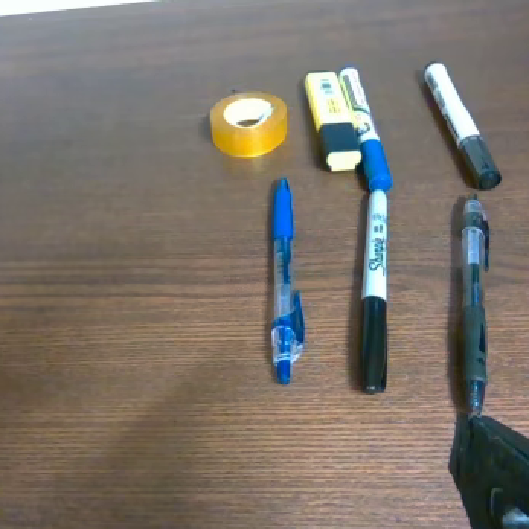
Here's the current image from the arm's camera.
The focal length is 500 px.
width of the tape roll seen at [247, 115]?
5.3 centimetres or so.
